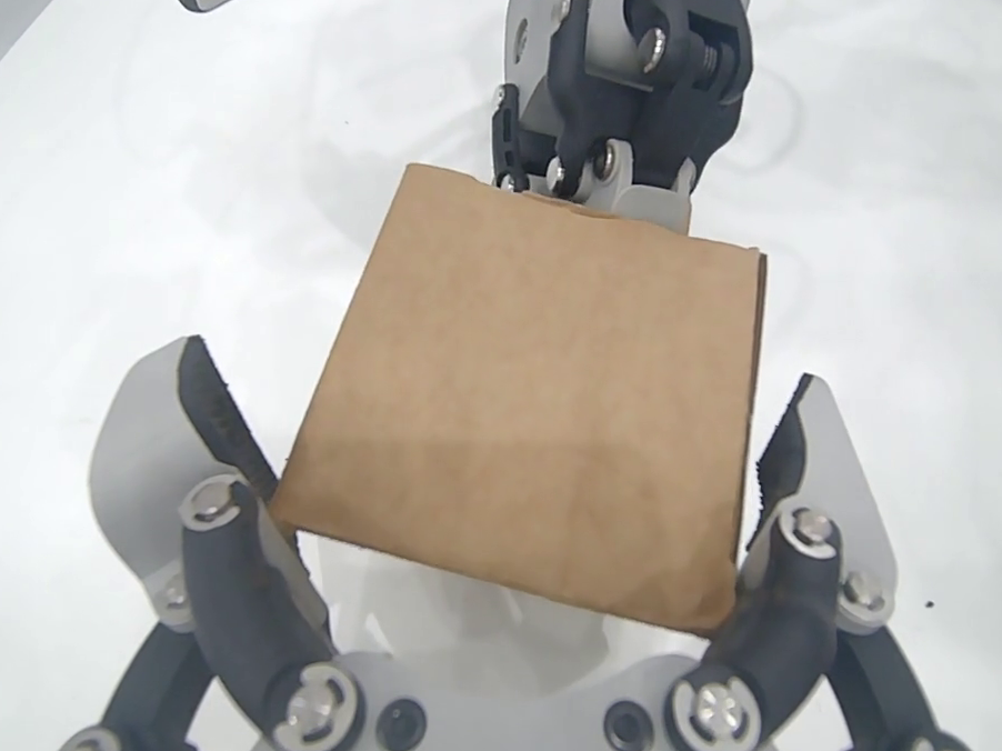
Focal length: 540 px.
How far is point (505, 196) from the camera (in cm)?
11.9
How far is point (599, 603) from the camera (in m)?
0.086
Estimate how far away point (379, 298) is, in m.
0.107
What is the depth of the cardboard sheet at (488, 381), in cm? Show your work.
Actual size ≈ 8.0 cm
Edges: (335, 341), (747, 449)
Apparent size = √((747 − 335)² + (449 − 341)²) = 426 px
Distance from the camera = focal length × actual size / apparent size = 540 × 8.0 / 426 = 10.1 cm
